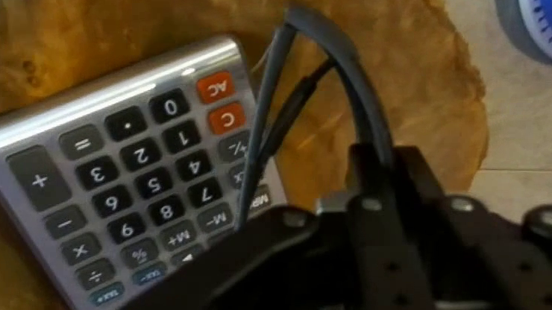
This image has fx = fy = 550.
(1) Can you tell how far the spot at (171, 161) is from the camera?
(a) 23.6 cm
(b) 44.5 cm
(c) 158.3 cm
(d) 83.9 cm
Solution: (a)
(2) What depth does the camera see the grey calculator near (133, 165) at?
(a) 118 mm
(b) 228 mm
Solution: (b)
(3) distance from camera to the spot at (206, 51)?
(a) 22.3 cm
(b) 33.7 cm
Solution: (a)
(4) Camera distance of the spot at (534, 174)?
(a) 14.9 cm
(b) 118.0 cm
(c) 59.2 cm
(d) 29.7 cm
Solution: (d)
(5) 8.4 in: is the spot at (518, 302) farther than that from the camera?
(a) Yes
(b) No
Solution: (b)
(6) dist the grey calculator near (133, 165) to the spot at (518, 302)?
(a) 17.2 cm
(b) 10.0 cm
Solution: (a)
